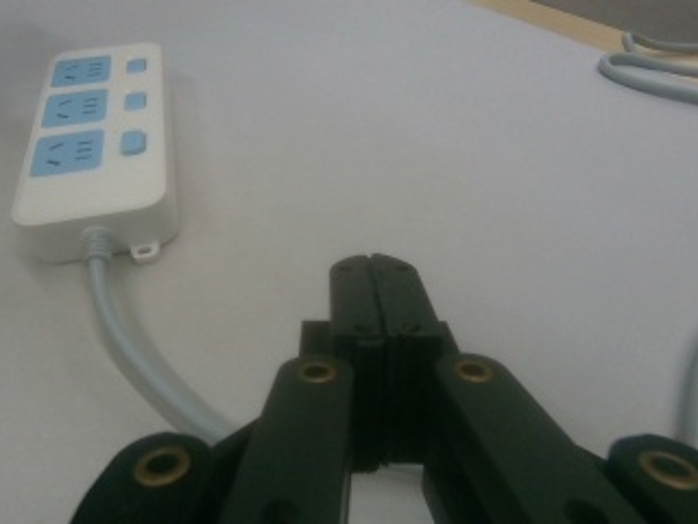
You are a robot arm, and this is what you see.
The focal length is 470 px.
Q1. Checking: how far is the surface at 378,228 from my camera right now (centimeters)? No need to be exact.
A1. 25

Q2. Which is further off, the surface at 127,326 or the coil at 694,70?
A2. coil at 694,70

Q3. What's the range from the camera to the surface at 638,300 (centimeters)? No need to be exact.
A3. 23

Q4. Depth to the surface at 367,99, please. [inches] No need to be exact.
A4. 13

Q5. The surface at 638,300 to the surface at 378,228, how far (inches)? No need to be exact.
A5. 5

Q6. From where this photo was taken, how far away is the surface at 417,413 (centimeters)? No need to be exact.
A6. 8

